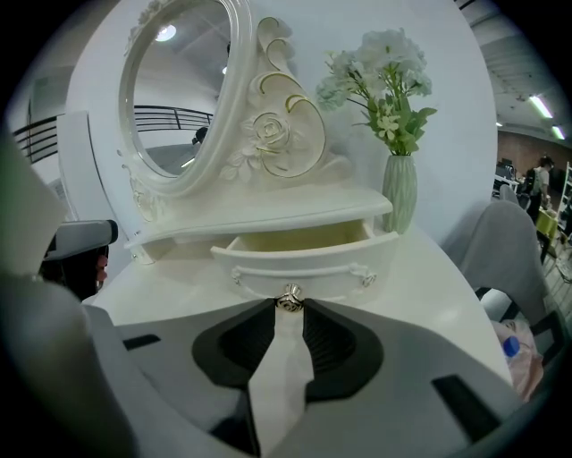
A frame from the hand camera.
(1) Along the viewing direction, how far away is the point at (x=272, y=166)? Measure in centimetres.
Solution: 22.8 centimetres
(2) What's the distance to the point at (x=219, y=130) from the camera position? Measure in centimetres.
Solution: 19.6 centimetres
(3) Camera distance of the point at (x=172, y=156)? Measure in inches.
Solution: 11.1 inches
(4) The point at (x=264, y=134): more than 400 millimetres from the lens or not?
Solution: No
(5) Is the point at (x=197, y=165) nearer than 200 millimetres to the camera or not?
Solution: No
